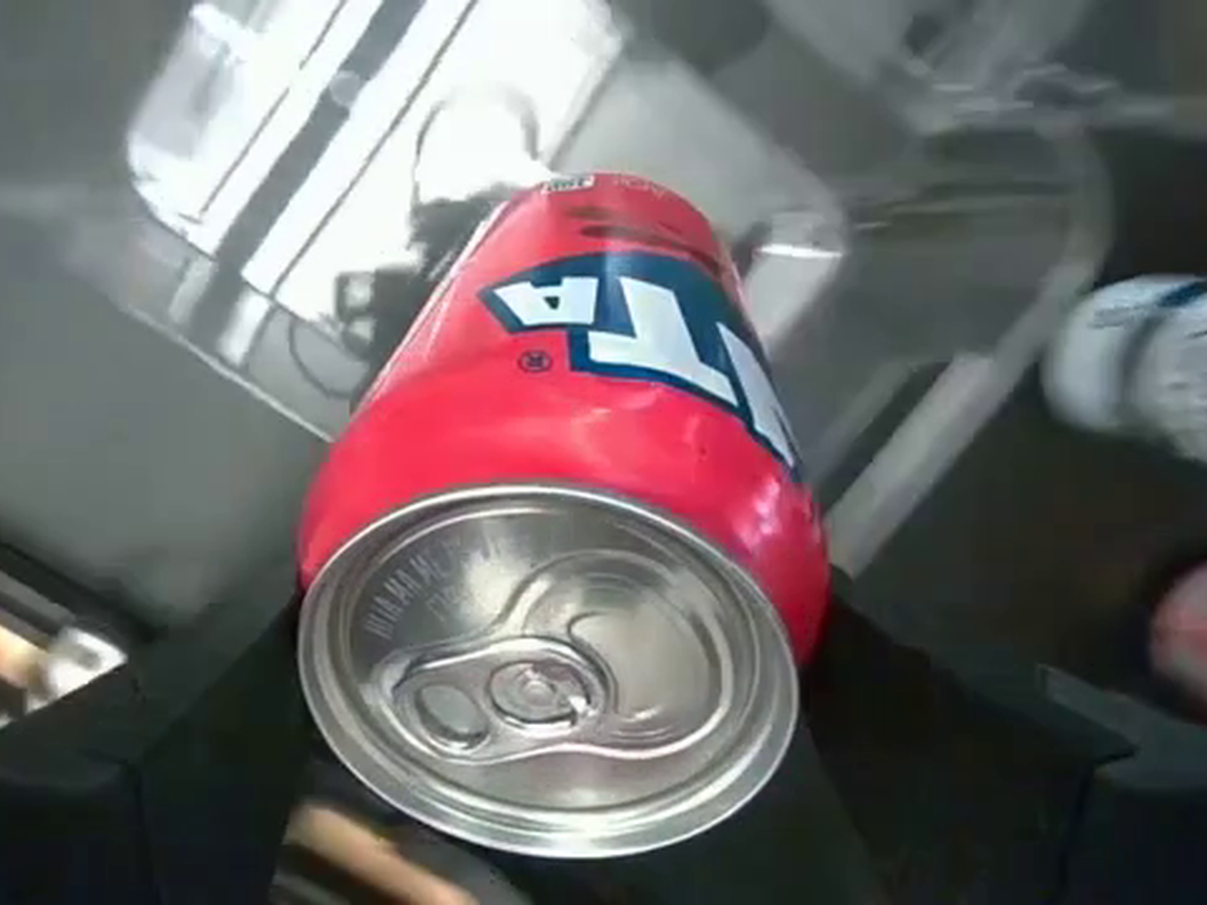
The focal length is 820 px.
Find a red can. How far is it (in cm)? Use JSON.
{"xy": [559, 524], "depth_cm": 8.3}
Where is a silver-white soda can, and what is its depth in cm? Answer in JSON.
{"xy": [1170, 365], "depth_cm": 25.9}
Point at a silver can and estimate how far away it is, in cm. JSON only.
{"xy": [549, 677], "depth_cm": 9.4}
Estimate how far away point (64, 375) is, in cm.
30.5
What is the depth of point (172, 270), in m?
0.295
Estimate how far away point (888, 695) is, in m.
0.082
